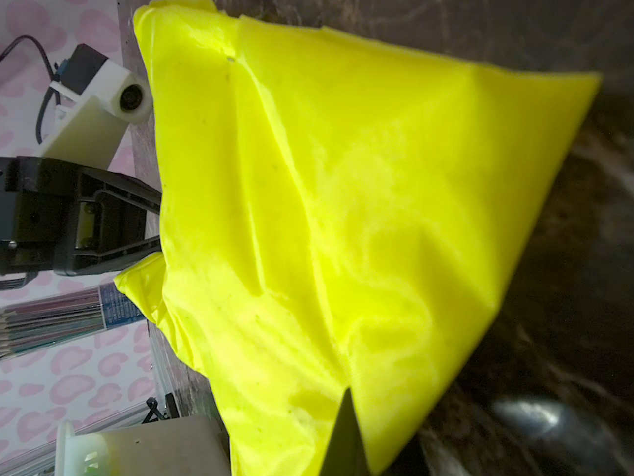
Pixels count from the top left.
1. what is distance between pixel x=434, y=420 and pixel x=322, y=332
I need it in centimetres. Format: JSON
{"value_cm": 3.8}
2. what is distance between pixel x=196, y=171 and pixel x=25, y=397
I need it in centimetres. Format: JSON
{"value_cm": 86.8}
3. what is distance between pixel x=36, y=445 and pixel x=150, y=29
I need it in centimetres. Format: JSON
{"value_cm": 97.4}
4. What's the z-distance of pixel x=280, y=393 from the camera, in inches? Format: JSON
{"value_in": 4.5}
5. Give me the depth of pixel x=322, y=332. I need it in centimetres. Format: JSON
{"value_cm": 9.8}
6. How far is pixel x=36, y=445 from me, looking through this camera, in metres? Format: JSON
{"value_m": 0.809}
